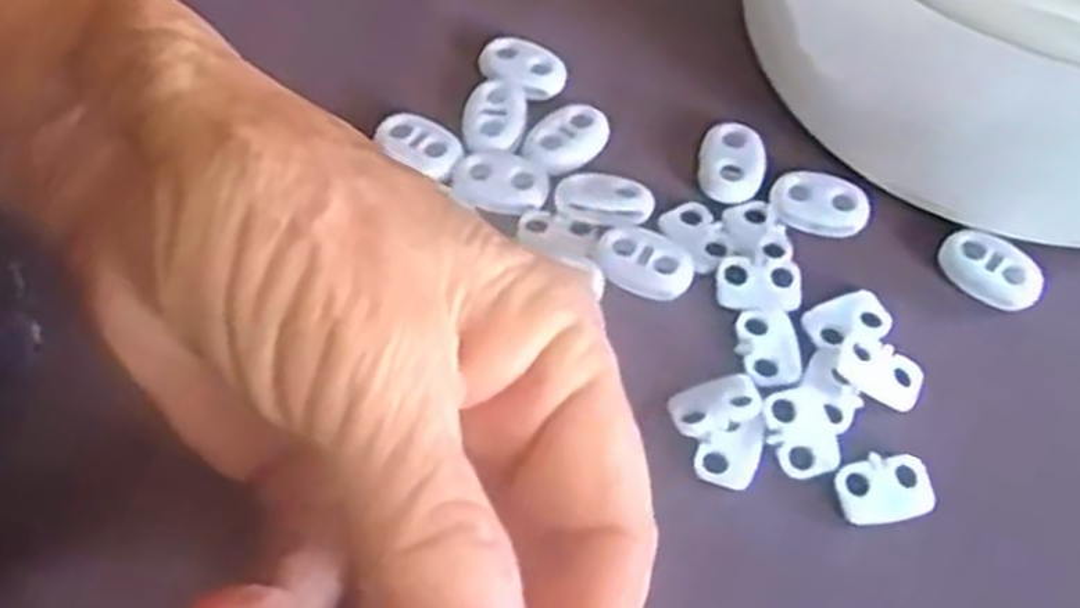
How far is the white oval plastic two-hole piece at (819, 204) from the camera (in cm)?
25.7
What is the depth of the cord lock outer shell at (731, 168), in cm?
26.3
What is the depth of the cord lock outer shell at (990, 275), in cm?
24.7
